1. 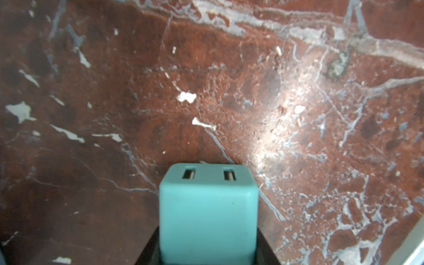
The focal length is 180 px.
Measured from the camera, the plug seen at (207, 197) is 2.7 inches away.
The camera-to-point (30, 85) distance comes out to 3.3 inches.
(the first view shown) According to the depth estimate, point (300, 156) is 3.7 inches from the camera.
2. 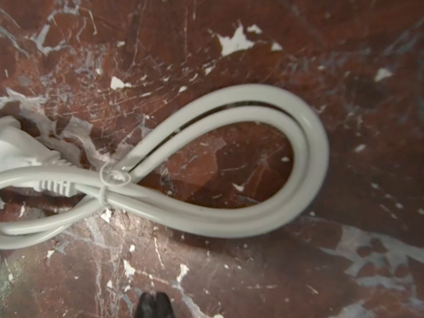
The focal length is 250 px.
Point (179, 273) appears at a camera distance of 4.8 inches.
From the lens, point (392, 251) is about 4.7 inches away.
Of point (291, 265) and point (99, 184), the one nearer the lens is point (99, 184).
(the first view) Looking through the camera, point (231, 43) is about 3.2 inches away.
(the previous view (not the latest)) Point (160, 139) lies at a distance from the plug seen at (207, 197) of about 1.5 inches.
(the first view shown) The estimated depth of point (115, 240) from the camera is 4.0 inches.
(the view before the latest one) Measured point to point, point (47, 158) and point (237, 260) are 4.1 inches apart.
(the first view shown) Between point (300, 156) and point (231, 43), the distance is 2.5 inches.
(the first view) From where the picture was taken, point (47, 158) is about 3.6 inches away.
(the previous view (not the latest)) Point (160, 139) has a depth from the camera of 3.6 inches.
